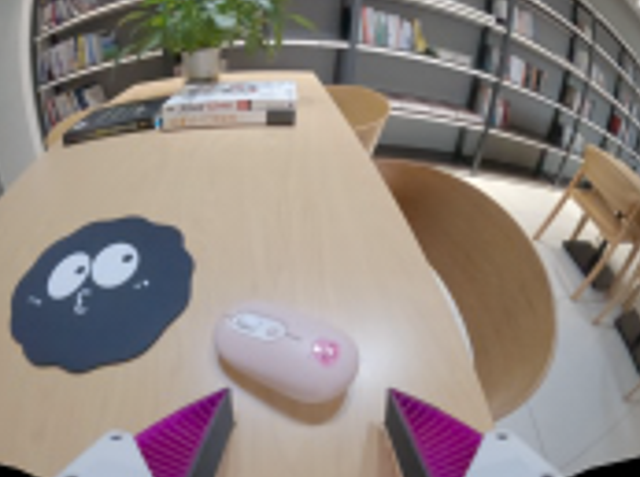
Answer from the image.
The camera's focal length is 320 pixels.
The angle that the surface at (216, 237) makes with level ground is 0 degrees.
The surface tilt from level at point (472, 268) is 78 degrees.
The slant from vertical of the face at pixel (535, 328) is 13 degrees.
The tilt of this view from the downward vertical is 52 degrees.
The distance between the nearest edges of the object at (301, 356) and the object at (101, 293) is 0.051 metres.
